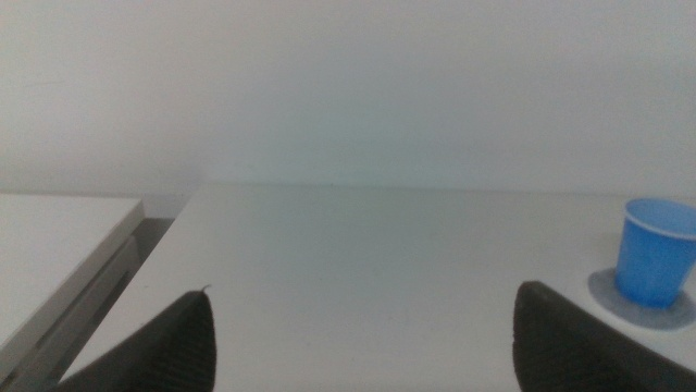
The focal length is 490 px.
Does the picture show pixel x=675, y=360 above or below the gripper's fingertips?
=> below
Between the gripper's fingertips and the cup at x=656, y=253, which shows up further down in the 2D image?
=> the gripper's fingertips
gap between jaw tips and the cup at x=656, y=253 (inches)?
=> 14.6 in
